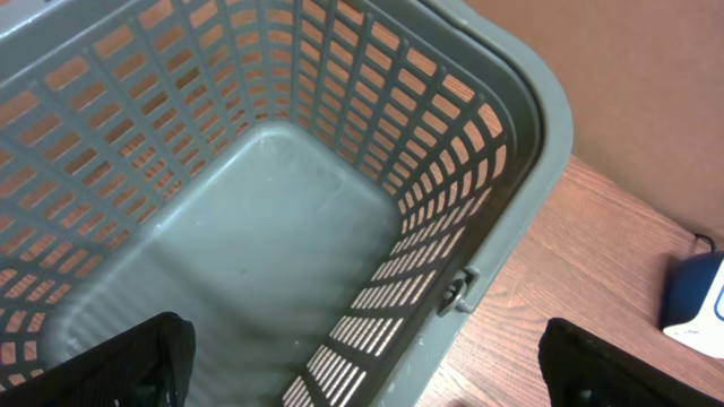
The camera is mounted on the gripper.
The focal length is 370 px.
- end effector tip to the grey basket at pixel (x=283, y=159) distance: 392 millimetres.
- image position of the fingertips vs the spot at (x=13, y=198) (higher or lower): Lower.
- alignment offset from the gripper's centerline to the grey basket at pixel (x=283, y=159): 101 millimetres left, then 82 millimetres down.
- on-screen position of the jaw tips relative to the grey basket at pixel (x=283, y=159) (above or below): Below.
